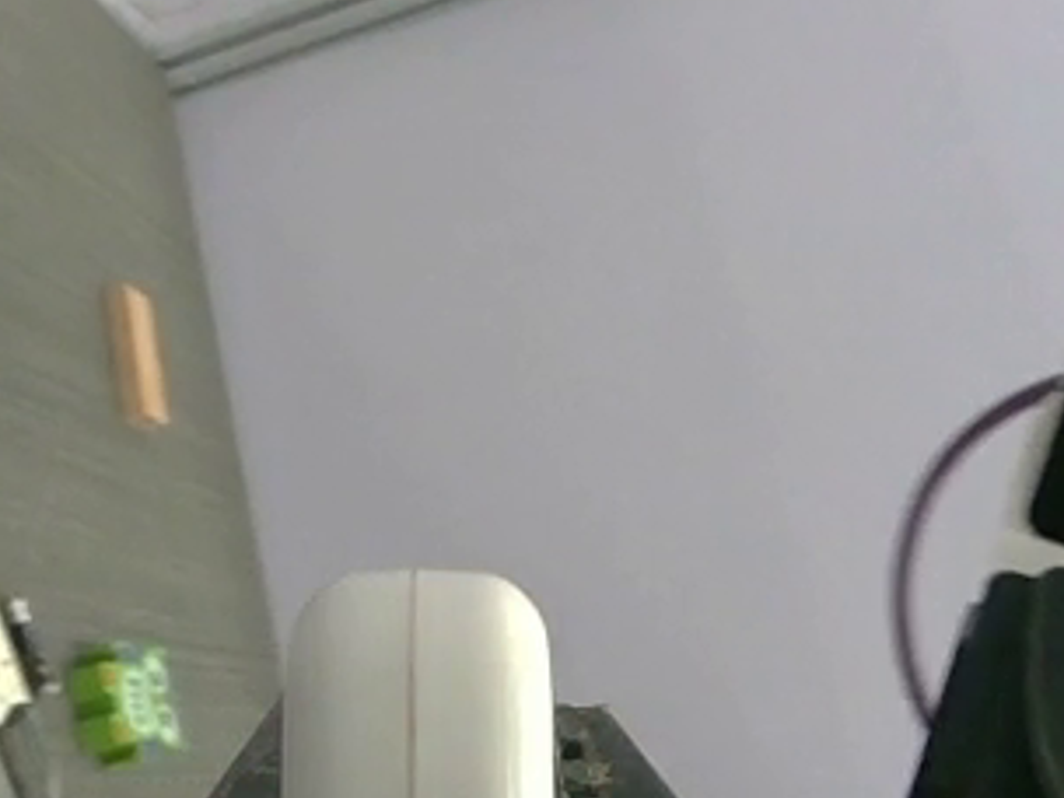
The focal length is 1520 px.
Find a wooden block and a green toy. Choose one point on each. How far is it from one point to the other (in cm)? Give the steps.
Wooden block: at (134, 323), depth ≈ 80.3 cm
Green toy: at (124, 708), depth ≈ 65.9 cm
Gap in the image plane ≈ 19.0 cm
Depth gap = 80.3 - 65.9 = 14.4 cm
Total distance = √(gap in the image plane² + depth gap²) = √(19.0² + 14.4²) = 23.8 cm
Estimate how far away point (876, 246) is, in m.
0.922
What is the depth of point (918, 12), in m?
0.942
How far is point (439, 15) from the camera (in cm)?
102.0
